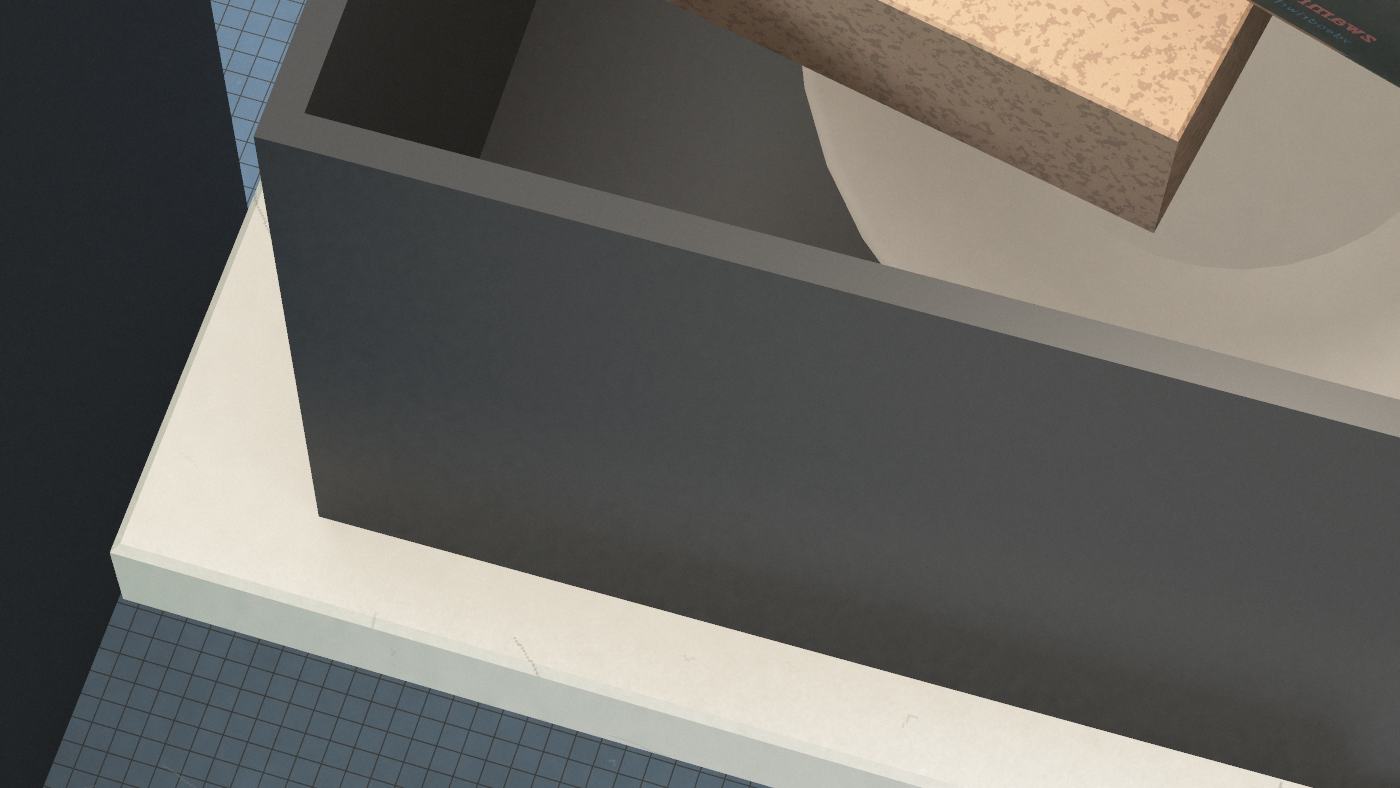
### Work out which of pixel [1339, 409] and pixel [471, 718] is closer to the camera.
pixel [1339, 409]

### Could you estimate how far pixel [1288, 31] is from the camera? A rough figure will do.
88 centimetres

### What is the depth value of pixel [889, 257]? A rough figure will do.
85 centimetres

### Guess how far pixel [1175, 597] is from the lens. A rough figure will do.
81 centimetres

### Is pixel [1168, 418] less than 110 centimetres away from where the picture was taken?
yes

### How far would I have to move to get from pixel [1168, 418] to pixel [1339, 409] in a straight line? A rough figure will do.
3 centimetres

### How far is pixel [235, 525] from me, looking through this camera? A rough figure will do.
89 centimetres

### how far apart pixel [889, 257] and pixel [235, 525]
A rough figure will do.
16 centimetres

